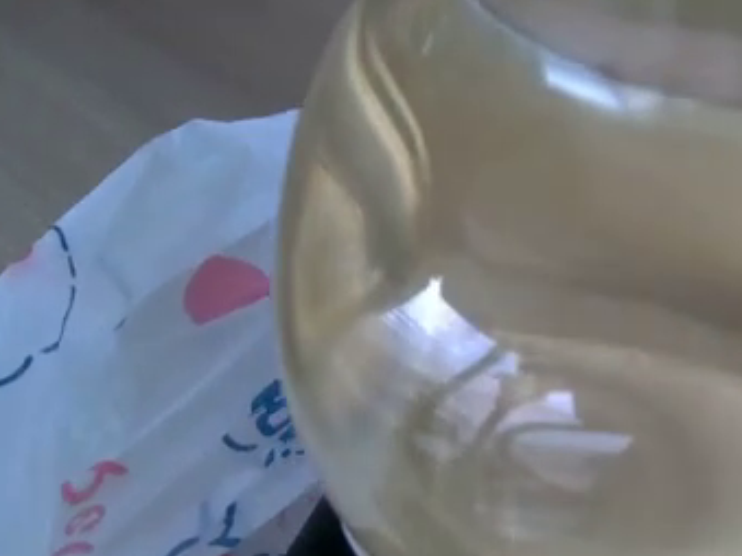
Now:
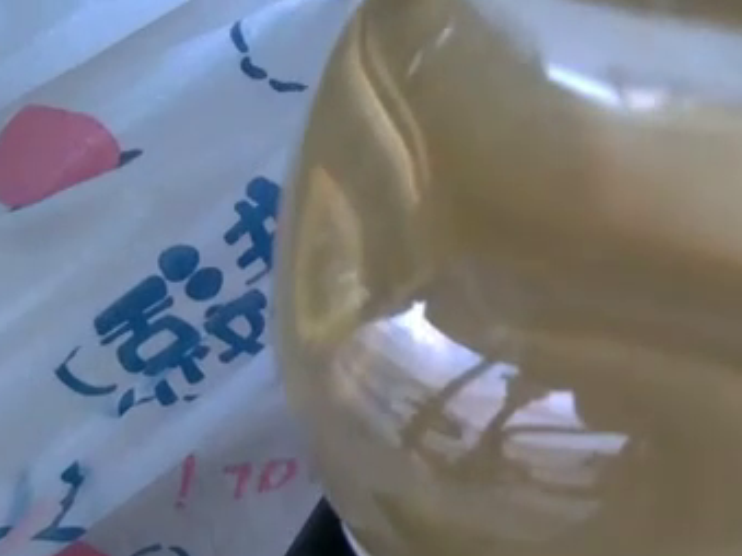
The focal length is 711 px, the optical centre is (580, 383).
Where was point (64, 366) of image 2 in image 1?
[227, 432]
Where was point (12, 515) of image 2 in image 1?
[199, 529]
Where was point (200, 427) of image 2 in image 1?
[311, 473]
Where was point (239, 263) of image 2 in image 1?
hidden
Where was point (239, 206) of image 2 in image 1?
hidden
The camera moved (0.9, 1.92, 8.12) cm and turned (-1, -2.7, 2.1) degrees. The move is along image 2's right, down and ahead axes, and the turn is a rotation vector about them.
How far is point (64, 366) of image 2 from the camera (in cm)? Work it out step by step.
Match in image 1: (227, 432)
Lens distortion: small
Without the rotation = (227, 432) rotated by (1, 2.7, -2.1) degrees = (270, 431)
Disparity in x = 270 - 64 = 206 px
Pixels from centre = 270 - 580 = -310 px
Depth = (focal length * move right - pixels from centre * move ahead) / disparity = (711 * 0.9 - (-310) * 8.12) / 206 = (639.9 - (-2517.2)) / 206 = 3157.1 / 206 = 15.3 cm
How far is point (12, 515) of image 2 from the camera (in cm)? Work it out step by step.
Match in image 1: (199, 529)
Lens distortion: too large to triangulate
Depth by eye ≈ 14.2 cm
